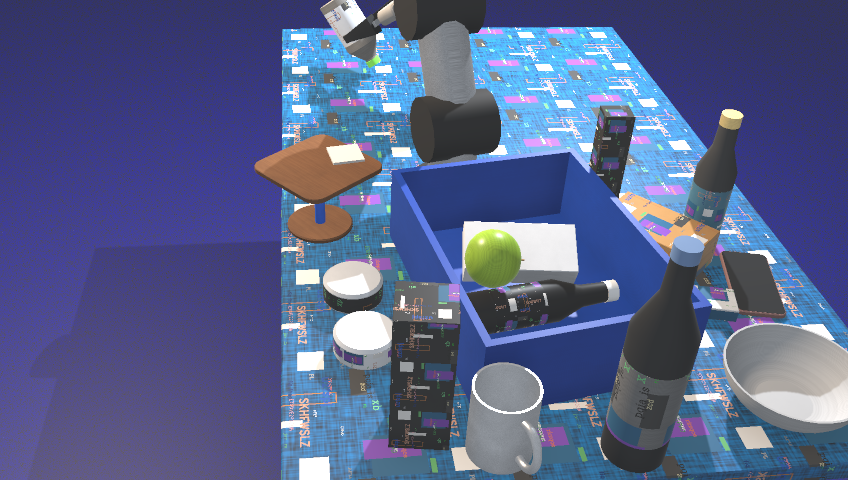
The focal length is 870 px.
Input: Tell me: the spot at (76,35) or the mug at (503,431), which is nearer the camera? Answer in a sentence.
Output: Between the mug at (503,431) and the spot at (76,35), the nearer to the camera turns out to be the mug at (503,431).
Input: Camera distance of the bottle at (537,302)? Answer in a sentence.
Output: Measured from the camera, the bottle at (537,302) is 3.8 feet away.
Input: Can you measure the bottle at (537,302) to the can at (352,287)? Answer in a sentence.
Output: The bottle at (537,302) and the can at (352,287) are 0.8 feet apart.
Input: Tell me whether the can at (352,287) is closer to the camera than the spot at (387,76).
Output: Yep.
Input: Now determine: the spot at (387,353) or the tile at (345,154), which is farther from the camera? Answer in a sentence.
Output: Of the spot at (387,353) and the tile at (345,154), the one with the larger depth is the tile at (345,154).
Input: Does the spot at (533,417) appear deeper in the image than the spot at (446,68)?
Output: Nope.
Input: Next, the distance between the mug at (503,431) and the tile at (345,154). Answer in a sentence.
Output: A straight line from the mug at (503,431) to the tile at (345,154) would be 1.8 feet long.
